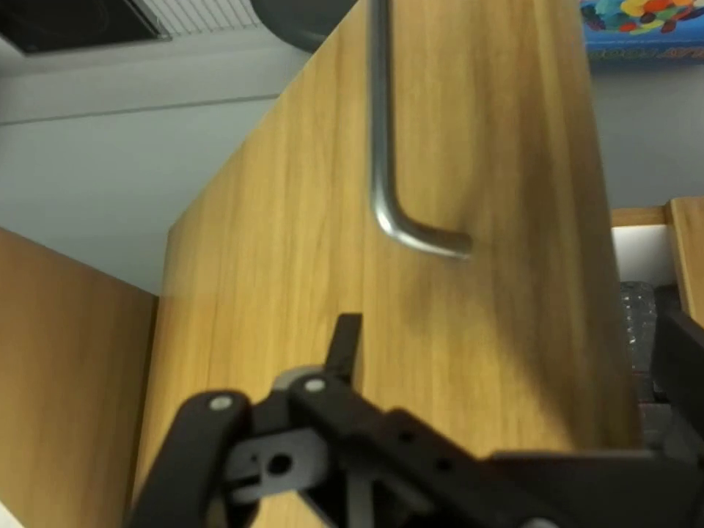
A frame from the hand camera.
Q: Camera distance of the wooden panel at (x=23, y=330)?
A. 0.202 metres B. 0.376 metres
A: B. 0.376 metres
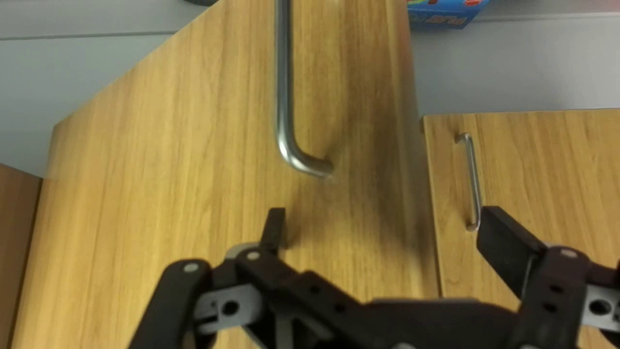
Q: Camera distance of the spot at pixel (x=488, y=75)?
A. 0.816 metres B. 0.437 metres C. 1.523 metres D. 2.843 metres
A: A. 0.816 metres
